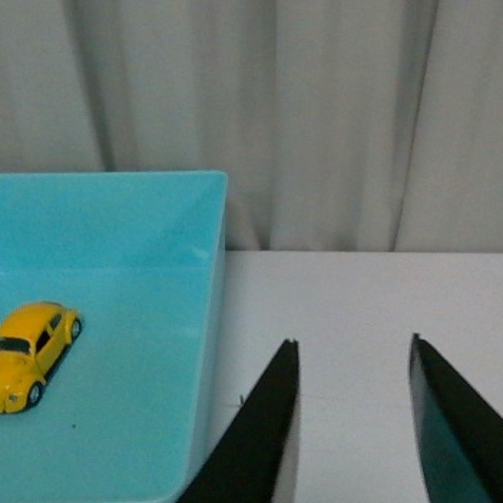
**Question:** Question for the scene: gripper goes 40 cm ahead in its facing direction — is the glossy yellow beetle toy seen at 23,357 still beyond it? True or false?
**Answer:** False

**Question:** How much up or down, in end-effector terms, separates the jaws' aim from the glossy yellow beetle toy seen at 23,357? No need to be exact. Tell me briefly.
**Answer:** 22 cm down relative to the gripper axis.

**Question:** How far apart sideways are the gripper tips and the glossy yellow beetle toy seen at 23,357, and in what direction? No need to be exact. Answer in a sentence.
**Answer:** It's 20 cm to the left.

